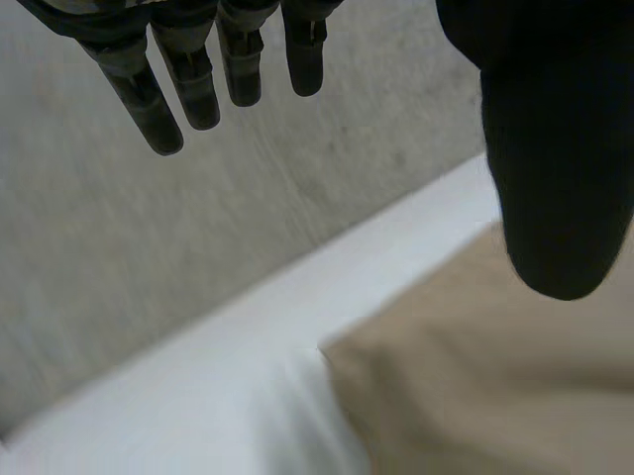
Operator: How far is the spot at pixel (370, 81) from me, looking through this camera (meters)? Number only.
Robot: 0.77
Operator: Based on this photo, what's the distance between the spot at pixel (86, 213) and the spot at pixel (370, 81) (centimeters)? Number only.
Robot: 57
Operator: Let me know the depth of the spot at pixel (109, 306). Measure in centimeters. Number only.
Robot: 65
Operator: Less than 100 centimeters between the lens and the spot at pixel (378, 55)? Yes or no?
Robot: yes
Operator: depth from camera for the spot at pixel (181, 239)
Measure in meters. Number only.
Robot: 0.69
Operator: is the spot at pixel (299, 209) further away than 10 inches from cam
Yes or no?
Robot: yes
